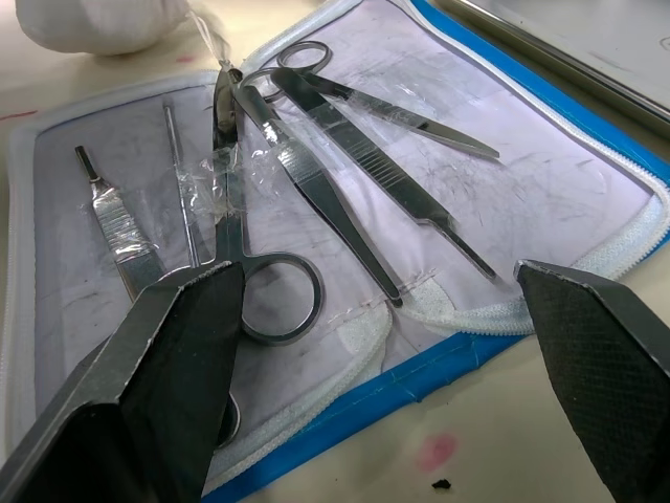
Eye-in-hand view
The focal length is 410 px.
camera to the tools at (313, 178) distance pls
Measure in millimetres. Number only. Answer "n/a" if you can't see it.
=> 129
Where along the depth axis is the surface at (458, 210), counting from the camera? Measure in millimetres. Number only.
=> 118
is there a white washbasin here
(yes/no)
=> no
